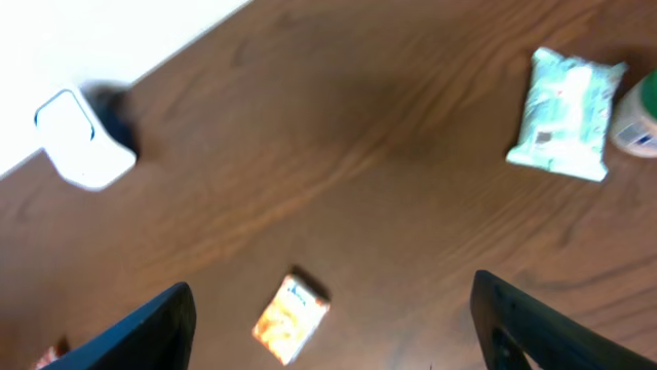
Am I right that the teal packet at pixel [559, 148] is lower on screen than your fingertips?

no

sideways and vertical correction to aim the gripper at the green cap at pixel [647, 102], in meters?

0.271 right, 0.018 up

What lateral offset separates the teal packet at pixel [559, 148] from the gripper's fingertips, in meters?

0.234 right

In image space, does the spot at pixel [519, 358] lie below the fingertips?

yes

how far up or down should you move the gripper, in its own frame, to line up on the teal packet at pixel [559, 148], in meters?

0.034 down

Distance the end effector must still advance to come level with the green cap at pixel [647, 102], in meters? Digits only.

0.213

